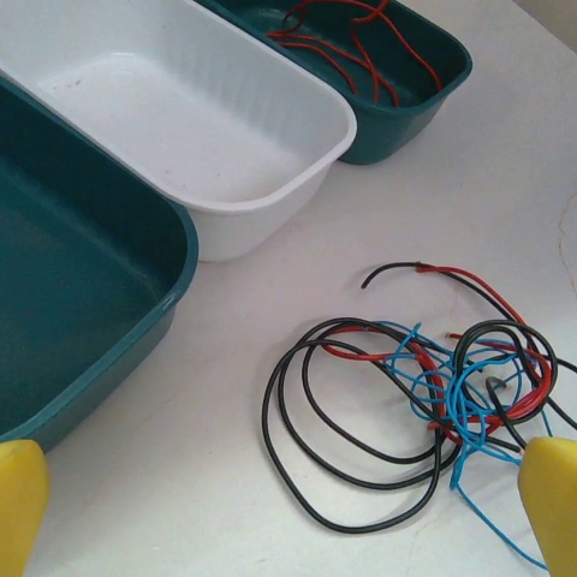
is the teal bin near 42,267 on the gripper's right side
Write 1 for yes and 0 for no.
0

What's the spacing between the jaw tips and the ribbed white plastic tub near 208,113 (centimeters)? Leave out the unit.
34.6

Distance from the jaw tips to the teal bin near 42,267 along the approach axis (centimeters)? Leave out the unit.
18.5

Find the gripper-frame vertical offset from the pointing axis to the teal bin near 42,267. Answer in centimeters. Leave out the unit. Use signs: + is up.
-3.7

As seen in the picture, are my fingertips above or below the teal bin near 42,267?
below

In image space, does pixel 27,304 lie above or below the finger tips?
above

